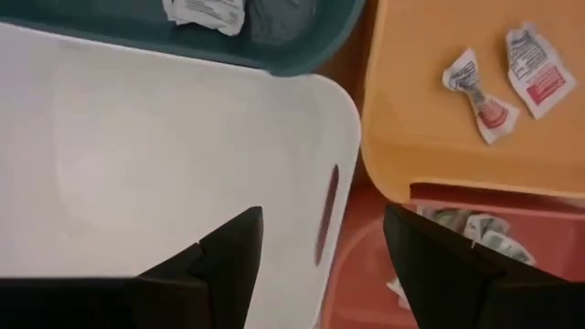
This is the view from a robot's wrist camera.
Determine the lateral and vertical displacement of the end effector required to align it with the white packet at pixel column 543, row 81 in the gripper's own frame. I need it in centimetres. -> 15.6 centimetres right and 4.0 centimetres up
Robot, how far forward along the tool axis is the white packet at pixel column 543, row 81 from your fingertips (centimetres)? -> 10.7 centimetres
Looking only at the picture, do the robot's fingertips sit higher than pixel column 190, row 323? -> yes
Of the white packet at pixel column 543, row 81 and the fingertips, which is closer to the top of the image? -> the white packet at pixel column 543, row 81
